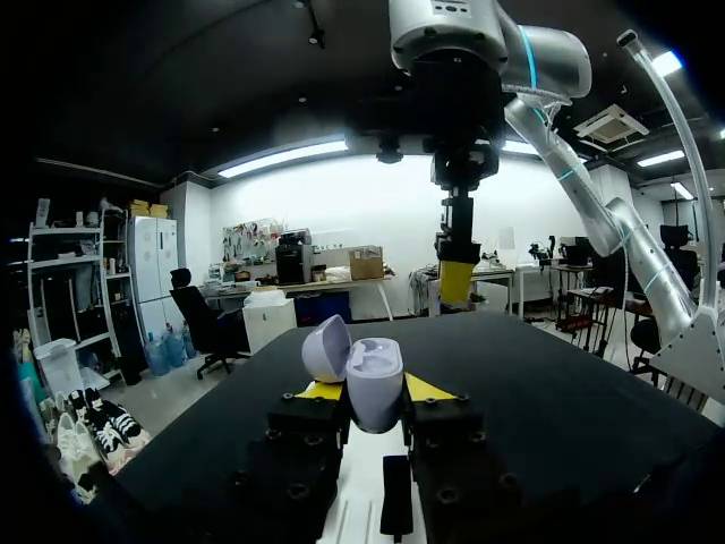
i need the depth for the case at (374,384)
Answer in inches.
4.1 inches
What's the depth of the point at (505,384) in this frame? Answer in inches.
11.7 inches
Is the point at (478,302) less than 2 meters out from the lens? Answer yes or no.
no
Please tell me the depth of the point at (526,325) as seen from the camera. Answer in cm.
52.7 centimeters
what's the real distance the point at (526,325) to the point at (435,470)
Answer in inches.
23.2 inches
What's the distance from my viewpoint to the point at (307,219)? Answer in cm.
312.9 centimeters
